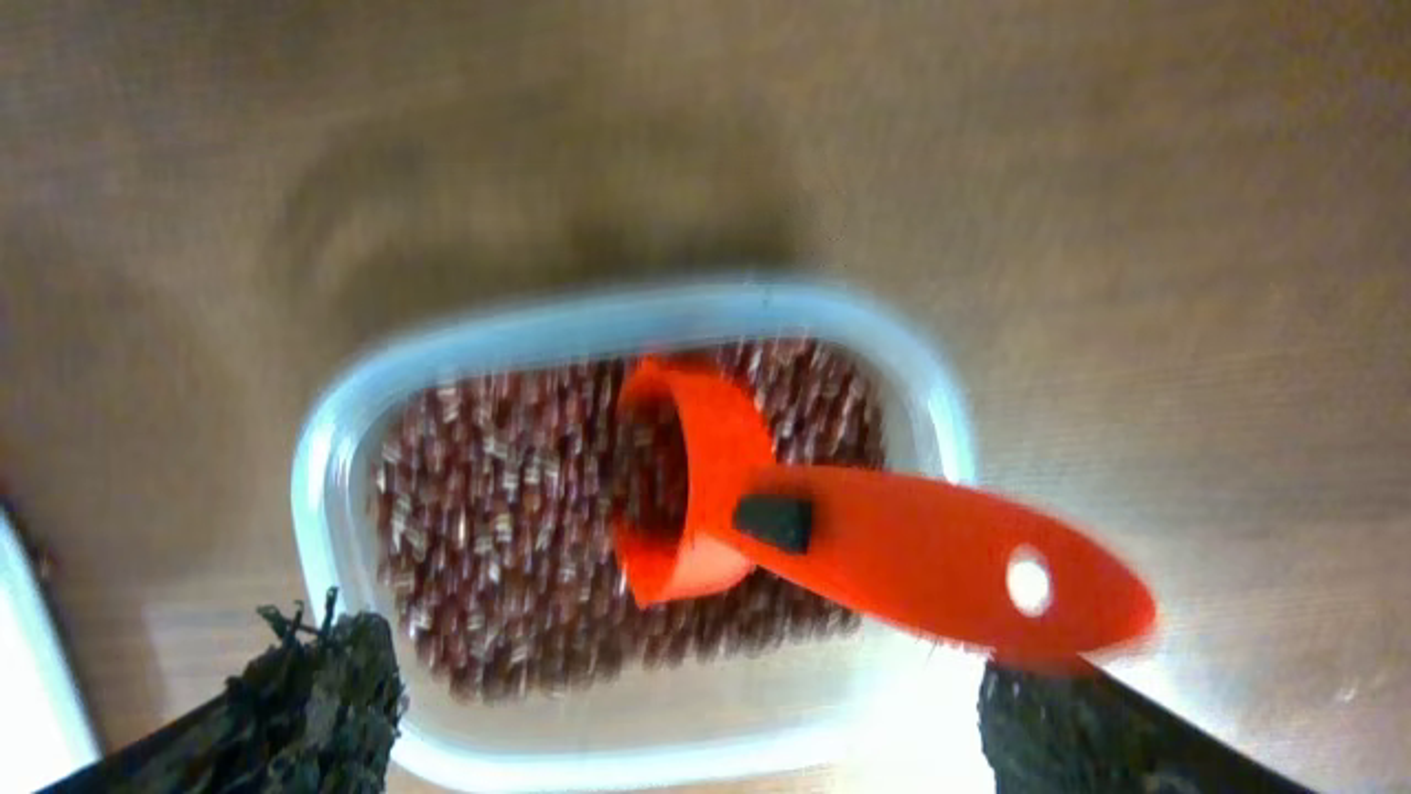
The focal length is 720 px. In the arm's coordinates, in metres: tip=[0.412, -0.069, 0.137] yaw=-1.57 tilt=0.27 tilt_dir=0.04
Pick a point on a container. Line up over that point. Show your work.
Container: pixel (351, 477)
Spot straight below the gripper: (706, 428)
Offset right in the picture ≈ -0.085 m
Offset up in the picture ≈ 0.002 m
Picture right, in the arm's axes = (cos(yaw), sin(yaw)) = (cos(-1.57), sin(-1.57)) = (0.001, -1.000)
Picture up, in the arm's axes = (-sin(yaw), cos(yaw)) = (1.000, 0.001)
Move = offset right × picture right + offset up × picture up = -0.085 × (0.001, -1.000) + 0.002 × (1.000, 0.001) = (0.002, 0.085) m
Goal = tip + move = (0.412, -0.069) + (0.002, 0.085) = (0.414, 0.016) m
Distance to move = √(0.002² + 0.085²) = 0.085 m
Lined up before the move (within 0.02 m)? 0.085 ≥ 0.02, so no
